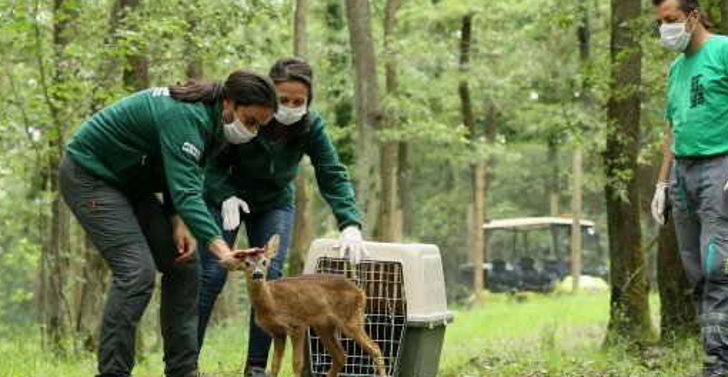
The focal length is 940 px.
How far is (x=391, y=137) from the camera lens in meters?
21.0

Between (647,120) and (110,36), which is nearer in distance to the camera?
(110,36)

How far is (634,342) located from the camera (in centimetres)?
841

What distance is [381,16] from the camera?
2805 cm

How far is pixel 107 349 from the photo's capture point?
5.20 metres

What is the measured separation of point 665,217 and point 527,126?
22.7 m

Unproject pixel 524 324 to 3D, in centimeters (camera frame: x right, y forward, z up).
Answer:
(255, 1491, -216)

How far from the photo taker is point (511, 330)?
13958 mm

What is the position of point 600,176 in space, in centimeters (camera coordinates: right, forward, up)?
(234, 932, 12)

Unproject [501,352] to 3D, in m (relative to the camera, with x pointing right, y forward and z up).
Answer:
(1.37, 9.36, -1.63)

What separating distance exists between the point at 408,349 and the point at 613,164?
4262mm

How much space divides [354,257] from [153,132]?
1.36 metres

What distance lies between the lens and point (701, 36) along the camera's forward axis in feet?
18.3

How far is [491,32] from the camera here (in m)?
23.6

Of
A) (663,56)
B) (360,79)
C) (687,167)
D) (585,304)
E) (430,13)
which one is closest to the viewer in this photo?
(687,167)

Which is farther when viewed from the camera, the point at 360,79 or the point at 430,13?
the point at 430,13

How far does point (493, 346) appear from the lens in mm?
10951

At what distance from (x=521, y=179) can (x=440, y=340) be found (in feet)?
126

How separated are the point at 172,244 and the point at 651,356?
4.02 metres

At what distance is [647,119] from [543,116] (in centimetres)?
658

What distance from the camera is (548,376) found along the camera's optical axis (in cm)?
625

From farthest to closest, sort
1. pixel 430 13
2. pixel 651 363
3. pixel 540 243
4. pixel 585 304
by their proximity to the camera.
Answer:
pixel 540 243, pixel 430 13, pixel 585 304, pixel 651 363

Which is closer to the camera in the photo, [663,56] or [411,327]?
[411,327]
